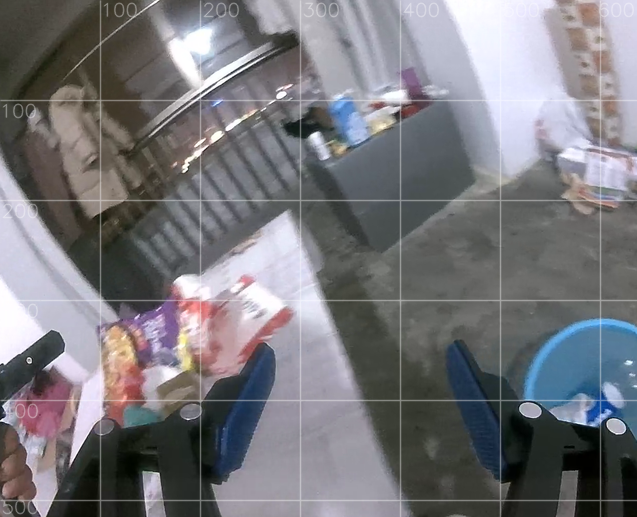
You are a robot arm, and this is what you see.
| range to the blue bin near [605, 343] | 35.6 centimeters |
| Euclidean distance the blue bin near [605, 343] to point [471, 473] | 36.4 centimeters |
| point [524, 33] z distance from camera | 81.9 centimeters |
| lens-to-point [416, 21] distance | 95.9 centimeters |
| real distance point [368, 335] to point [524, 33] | 132.6 centimeters |
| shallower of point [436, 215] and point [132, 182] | point [436, 215] |
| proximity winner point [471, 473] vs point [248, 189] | point [471, 473] |
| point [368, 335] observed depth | 91.6 centimeters |
